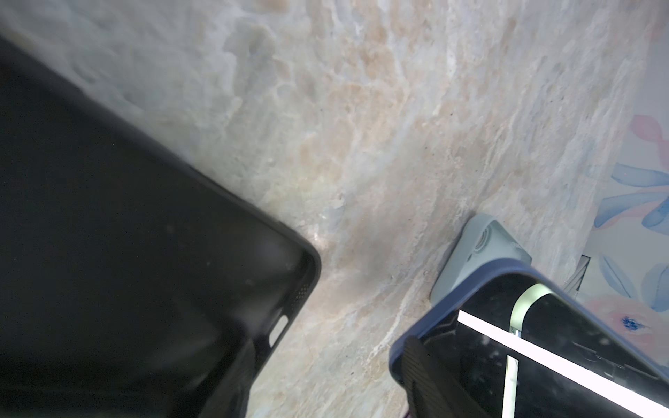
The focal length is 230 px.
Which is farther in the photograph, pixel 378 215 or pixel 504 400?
pixel 378 215

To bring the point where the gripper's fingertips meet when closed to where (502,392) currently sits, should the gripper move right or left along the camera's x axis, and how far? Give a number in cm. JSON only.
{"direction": "right", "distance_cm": 6.3}

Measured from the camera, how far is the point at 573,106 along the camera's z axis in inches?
8.20

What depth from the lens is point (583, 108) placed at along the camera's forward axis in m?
0.222

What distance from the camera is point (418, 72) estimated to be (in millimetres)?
106

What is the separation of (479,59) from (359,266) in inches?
4.78

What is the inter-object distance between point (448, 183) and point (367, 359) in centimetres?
11.6

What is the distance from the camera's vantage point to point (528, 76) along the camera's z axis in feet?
0.507

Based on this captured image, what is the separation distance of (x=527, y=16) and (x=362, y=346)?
207 mm

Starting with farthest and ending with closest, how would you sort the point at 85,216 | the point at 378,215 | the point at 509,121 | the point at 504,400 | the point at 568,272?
the point at 568,272 > the point at 509,121 > the point at 378,215 > the point at 504,400 > the point at 85,216

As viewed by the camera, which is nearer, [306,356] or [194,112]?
[194,112]

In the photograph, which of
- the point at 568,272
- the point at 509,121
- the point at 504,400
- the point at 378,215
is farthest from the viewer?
the point at 568,272

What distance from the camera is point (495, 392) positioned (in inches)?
3.26

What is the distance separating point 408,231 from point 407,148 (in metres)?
0.045

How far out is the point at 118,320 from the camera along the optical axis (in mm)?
70

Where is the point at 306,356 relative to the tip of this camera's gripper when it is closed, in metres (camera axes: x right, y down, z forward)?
(-0.010, 0.018, 0.027)

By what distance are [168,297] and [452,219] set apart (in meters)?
0.159

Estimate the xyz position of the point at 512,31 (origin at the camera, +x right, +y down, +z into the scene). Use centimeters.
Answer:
(10.4, -9.7, 13.2)

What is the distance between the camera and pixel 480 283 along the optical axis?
3.30 inches

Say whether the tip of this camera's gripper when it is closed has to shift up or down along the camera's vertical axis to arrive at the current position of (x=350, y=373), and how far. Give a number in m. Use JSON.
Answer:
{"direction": "down", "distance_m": 0.042}

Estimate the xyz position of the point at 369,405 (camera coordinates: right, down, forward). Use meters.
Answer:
(0.030, 0.131, 0.171)

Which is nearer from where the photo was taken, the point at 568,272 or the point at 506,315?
the point at 506,315

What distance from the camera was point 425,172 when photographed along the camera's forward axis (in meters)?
0.128

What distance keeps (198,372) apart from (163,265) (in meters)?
0.045

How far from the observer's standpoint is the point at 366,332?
0.142m

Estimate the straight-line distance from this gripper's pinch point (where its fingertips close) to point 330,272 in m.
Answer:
0.031

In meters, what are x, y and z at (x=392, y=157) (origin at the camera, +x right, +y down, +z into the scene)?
(0.031, -0.026, 0.112)
